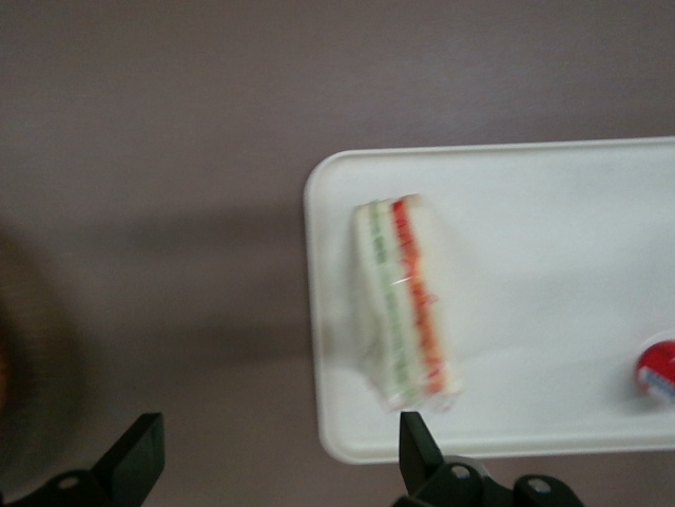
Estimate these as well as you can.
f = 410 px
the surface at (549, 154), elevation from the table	0 mm
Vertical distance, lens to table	318 mm
